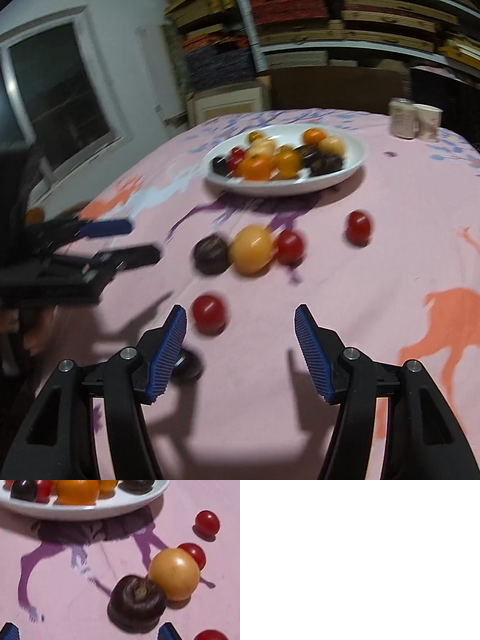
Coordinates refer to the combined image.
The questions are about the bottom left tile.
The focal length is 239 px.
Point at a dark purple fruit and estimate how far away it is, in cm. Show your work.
Pixel: (136, 602)
Endpoints: (111, 591), (160, 617)
Span in the image = √((160 - 111)² + (617 - 591)²) = 55 px
Physical span ≈ 4.1 cm
Distance from the camera = focal length × physical span / span in the image = 239 × 4.1 / 55 = 17.8 cm
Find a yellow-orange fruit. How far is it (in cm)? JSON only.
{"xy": [174, 574], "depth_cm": 17.8}
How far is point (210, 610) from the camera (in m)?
0.187
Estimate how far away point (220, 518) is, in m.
0.286
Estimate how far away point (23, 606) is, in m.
0.178
